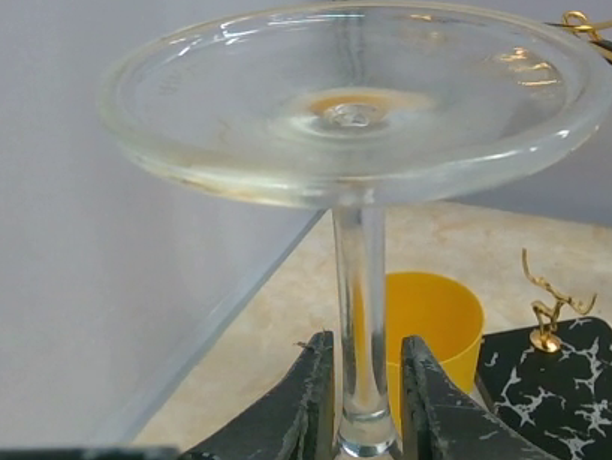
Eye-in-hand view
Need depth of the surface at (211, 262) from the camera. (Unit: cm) About 59.8cm.
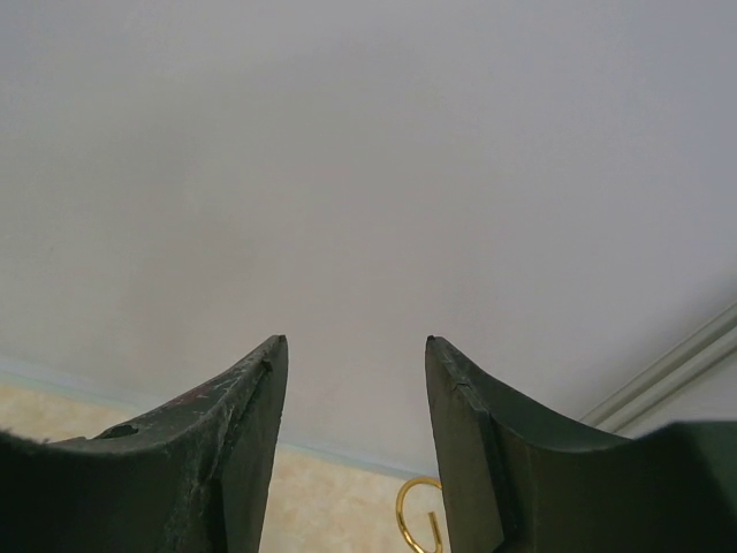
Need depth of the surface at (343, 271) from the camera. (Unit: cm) About 44.3cm.
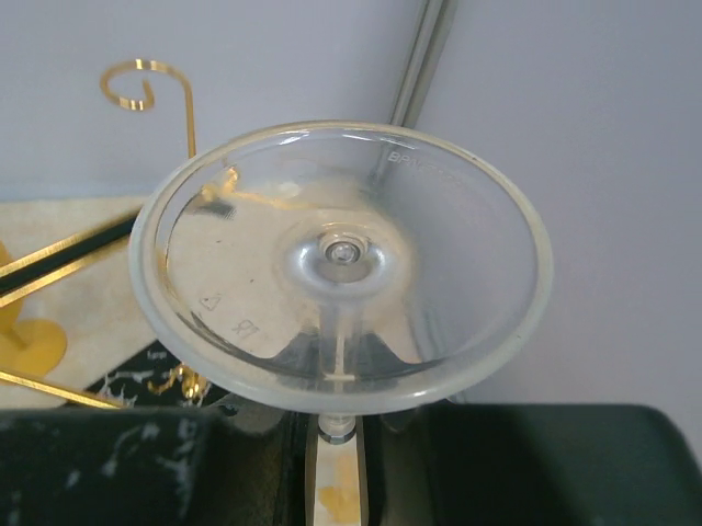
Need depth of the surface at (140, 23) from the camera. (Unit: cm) About 45.5cm.
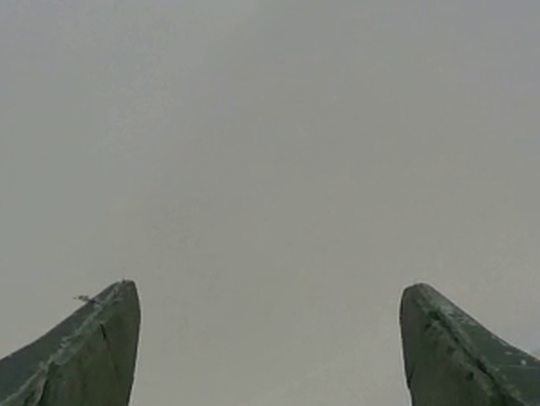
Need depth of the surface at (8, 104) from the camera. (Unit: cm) About 39.2cm.
